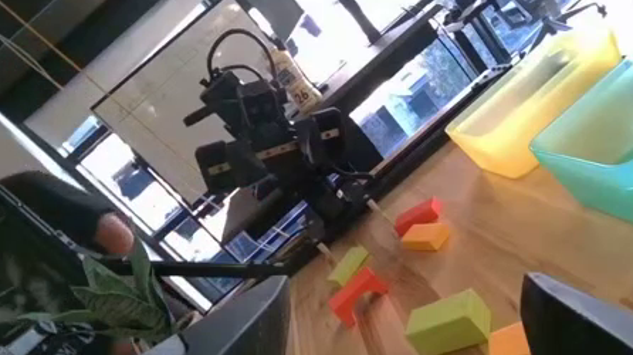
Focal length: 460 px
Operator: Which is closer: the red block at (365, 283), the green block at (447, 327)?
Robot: the green block
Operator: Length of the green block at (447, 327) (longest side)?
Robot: about 2.7 inches
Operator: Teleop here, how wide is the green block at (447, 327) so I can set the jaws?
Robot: about 1.5 inches
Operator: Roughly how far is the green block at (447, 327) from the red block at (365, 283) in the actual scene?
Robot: about 7.6 inches
